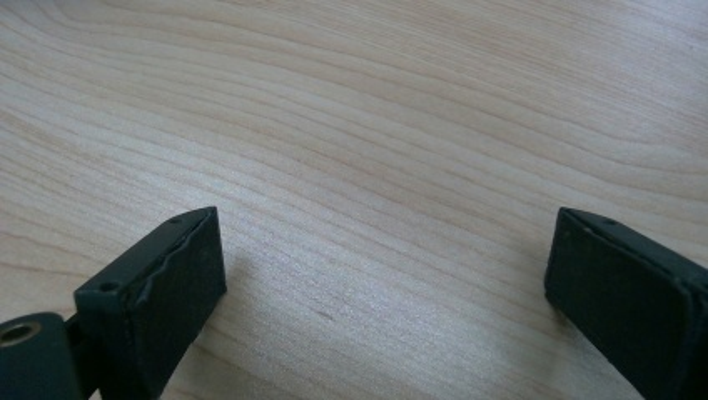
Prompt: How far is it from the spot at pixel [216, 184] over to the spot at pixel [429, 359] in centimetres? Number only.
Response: 7.9

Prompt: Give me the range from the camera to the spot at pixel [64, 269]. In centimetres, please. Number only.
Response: 9.9

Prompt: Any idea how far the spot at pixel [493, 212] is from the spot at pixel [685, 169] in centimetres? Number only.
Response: 6.5

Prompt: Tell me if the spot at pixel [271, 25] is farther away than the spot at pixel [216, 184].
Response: yes

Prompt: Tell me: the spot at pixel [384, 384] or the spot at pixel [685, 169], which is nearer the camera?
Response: spot at pixel [384, 384]

